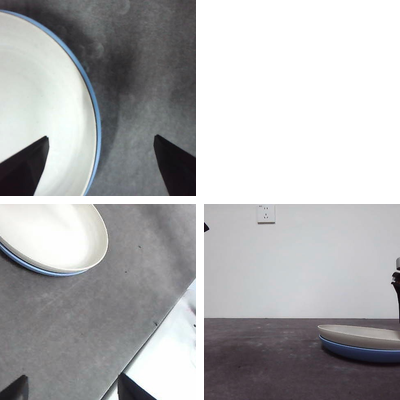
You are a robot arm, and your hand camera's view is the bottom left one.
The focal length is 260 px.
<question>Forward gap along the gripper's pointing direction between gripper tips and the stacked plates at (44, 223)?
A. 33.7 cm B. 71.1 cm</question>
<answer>A.</answer>
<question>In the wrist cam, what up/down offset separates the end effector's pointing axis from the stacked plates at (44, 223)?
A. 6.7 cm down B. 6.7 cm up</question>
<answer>B.</answer>
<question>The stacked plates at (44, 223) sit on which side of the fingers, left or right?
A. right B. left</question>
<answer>B.</answer>
